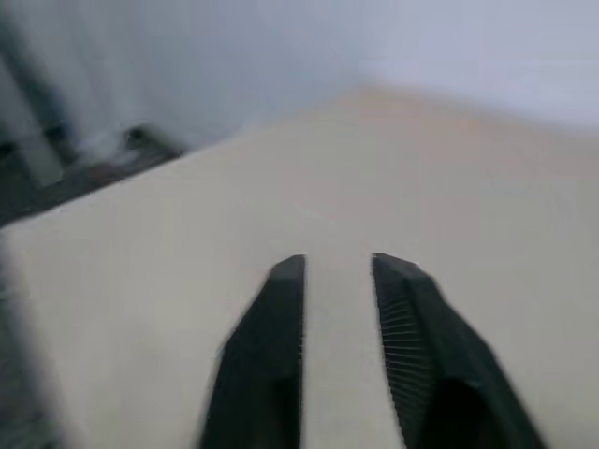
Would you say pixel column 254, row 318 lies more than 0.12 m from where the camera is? No.
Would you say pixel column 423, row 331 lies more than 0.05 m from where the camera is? Yes.
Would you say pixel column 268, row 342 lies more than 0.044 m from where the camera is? Yes.
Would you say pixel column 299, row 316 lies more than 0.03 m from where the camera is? Yes.
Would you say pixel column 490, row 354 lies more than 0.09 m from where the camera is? No.
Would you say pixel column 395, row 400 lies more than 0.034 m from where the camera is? Yes.
